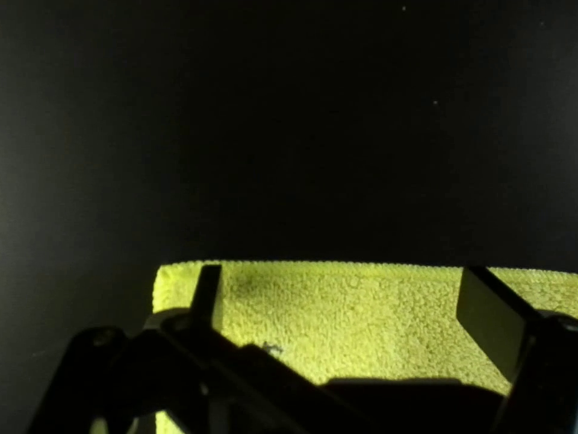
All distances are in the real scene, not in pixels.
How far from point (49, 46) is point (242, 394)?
0.417ft

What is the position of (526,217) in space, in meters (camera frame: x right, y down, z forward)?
(0.100, 0.000, 0.194)

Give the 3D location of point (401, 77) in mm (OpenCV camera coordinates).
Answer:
(42, -52, 168)

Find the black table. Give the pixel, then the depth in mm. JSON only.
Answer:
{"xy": [53, 175], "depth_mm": 149}

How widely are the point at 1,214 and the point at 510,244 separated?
0.200 m

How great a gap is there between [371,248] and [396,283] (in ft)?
0.058

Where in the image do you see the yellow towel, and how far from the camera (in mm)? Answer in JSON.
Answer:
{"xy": [353, 326], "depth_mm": 182}

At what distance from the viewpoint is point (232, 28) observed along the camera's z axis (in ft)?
0.498

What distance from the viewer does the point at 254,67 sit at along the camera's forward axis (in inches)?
6.15

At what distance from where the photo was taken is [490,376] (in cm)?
19.6

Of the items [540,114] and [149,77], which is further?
[540,114]

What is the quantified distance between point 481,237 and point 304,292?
79 millimetres

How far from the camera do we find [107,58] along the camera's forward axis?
0.476ft

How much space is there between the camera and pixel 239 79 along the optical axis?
15.6 centimetres

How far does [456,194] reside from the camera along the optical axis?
184mm

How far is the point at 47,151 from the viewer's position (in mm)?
147

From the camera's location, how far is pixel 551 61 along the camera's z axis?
0.588 ft
